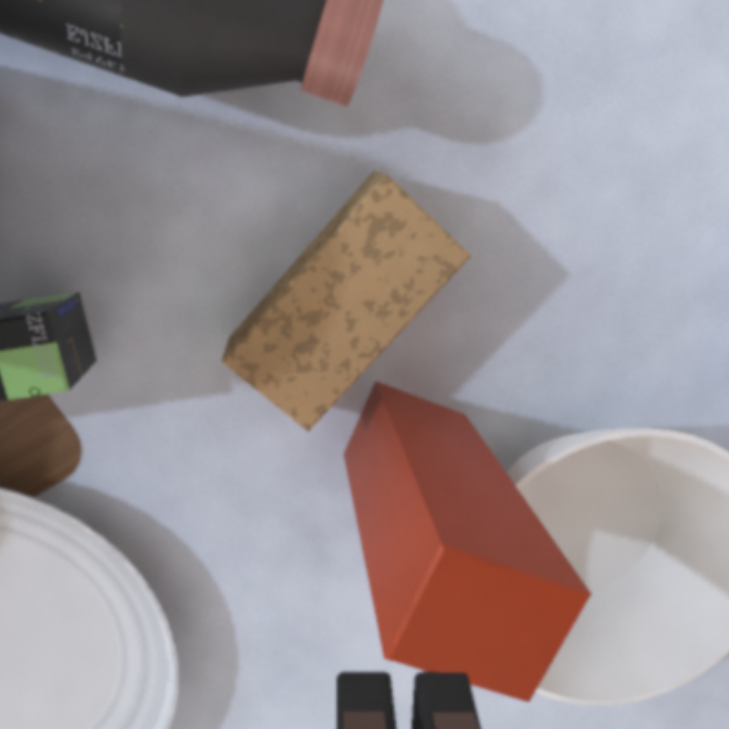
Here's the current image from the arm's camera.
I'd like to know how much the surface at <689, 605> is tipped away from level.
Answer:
67°
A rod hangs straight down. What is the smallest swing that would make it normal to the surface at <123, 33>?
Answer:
43°
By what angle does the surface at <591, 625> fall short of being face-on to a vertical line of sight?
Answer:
66°
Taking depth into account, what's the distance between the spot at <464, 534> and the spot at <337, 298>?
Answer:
0.082 meters
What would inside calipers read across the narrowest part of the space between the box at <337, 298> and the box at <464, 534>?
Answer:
0.013 meters
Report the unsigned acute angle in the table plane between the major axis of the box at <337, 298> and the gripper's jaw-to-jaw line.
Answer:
49°
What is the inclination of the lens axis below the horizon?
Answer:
73°
